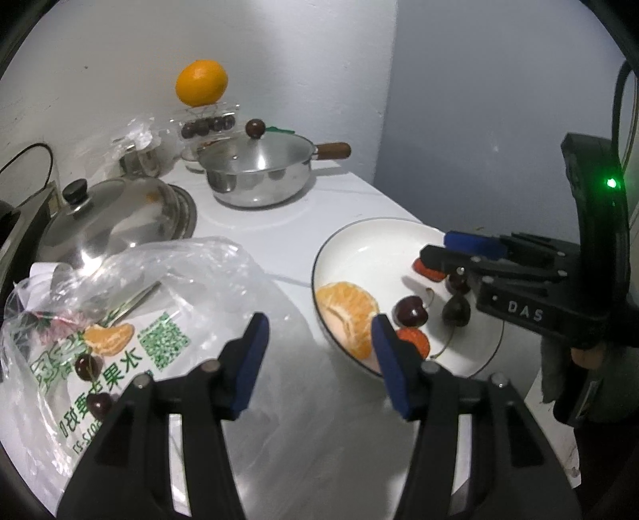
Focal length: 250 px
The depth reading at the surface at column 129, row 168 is 34 cm.
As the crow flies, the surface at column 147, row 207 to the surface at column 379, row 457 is 35 cm.
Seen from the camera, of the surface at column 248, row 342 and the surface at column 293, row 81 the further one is the surface at column 293, row 81.
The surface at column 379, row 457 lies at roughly 12 cm from the camera.
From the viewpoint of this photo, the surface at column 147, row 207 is 25 cm away.
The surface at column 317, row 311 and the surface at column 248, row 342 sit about 9 cm from each other.
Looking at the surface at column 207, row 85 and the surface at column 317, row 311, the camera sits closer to the surface at column 317, row 311.
